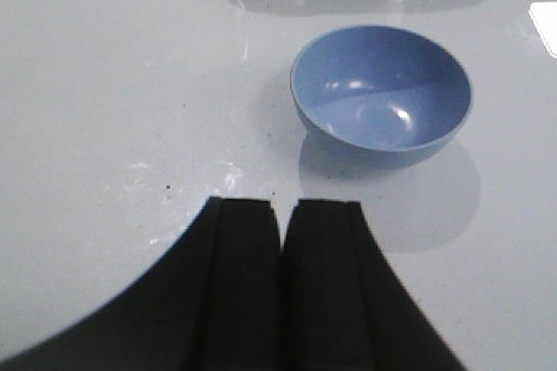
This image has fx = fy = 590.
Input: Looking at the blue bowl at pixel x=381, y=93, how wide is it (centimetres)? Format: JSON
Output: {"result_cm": 13.1}
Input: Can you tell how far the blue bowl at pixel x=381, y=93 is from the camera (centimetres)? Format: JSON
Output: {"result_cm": 49.6}
